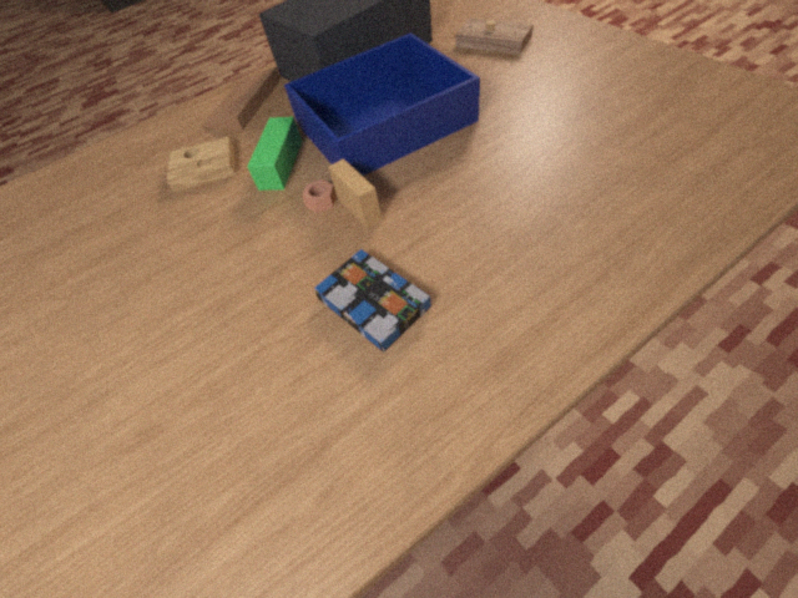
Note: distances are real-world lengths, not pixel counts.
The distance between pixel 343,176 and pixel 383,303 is 18.4 cm.
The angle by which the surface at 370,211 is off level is 90 deg.
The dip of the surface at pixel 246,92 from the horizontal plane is 16 deg.
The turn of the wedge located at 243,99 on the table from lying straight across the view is 75 deg.
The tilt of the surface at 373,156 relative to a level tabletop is 90 deg.
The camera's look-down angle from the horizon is 54 deg.
